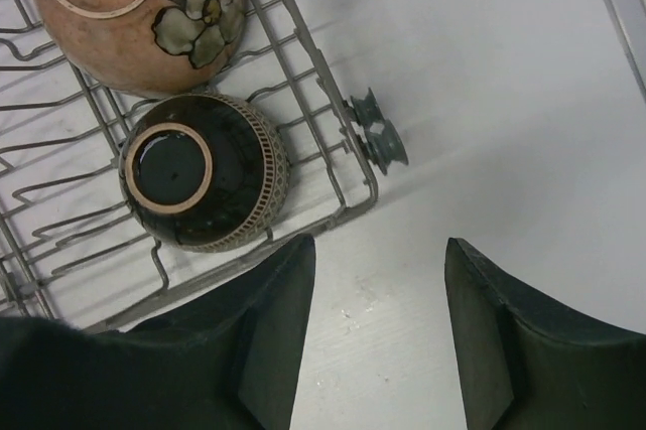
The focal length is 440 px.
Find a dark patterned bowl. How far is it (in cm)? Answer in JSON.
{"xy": [204, 163], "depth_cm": 25.5}
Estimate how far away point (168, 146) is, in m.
0.255
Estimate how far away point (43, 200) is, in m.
0.328
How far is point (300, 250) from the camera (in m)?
0.125
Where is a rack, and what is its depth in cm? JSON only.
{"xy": [65, 261], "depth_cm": 33.0}
